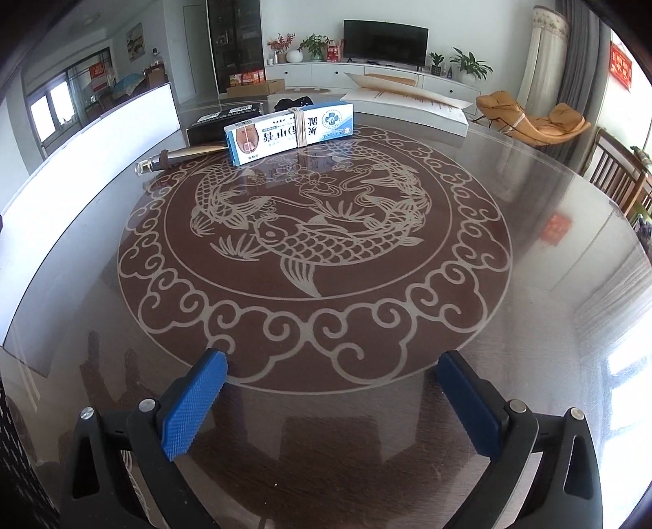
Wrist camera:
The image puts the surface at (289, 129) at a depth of 22.4 cm.
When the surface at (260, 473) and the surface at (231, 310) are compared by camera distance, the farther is the surface at (231, 310).
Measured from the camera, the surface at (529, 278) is 14.4 cm away.
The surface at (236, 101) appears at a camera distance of 43.5 cm.
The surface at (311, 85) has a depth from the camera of 222.3 cm.
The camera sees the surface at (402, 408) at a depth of 10.1 cm.
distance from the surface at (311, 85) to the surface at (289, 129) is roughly 287.5 cm
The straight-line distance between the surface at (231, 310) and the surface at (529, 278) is 20.5 cm.
